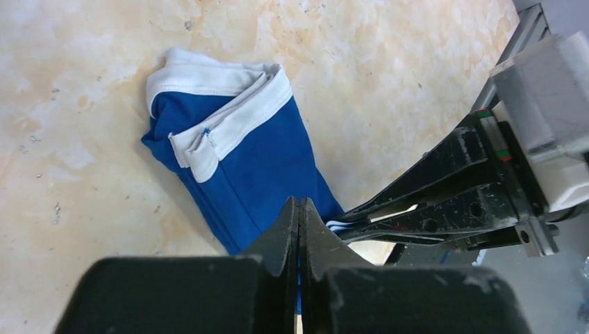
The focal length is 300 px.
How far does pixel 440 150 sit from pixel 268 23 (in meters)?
0.16

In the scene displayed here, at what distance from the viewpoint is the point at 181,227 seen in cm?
19.5

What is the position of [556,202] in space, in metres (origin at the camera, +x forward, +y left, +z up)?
(0.137, -0.119, -0.017)

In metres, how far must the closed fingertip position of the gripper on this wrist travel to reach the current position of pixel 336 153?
0.13

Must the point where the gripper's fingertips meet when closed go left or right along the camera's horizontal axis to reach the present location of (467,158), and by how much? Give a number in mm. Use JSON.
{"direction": "right", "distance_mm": 87}

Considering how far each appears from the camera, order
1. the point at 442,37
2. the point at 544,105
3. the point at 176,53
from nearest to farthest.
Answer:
the point at 544,105
the point at 176,53
the point at 442,37

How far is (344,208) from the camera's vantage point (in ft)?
0.88

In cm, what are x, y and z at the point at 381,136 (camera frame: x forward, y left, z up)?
(29.8, -8.1, 3.0)

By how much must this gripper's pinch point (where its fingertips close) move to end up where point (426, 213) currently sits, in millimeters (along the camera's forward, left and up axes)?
(31, -76, -8)

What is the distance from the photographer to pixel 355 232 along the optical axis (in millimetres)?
216

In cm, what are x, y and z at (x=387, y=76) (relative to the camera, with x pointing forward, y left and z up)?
(30.5, -9.0, 9.2)

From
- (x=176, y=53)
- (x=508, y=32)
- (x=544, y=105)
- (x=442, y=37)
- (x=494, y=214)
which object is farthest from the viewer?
(x=508, y=32)

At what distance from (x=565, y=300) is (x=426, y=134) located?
0.46 metres

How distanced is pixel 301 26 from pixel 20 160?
0.688 feet

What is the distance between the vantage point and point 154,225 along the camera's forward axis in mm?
187

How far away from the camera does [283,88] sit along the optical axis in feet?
0.69

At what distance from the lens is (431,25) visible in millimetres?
348

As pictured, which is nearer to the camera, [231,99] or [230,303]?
[230,303]

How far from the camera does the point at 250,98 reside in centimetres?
19.6

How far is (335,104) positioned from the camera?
26.7 cm

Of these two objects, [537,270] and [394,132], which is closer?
[394,132]

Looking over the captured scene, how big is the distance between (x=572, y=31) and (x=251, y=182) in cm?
63.0

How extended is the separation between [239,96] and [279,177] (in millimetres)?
62

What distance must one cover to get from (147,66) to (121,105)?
3.0 centimetres

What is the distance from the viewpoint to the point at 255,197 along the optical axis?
20.6 centimetres

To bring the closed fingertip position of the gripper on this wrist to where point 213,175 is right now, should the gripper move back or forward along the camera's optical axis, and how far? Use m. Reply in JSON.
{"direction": "forward", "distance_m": 0.033}
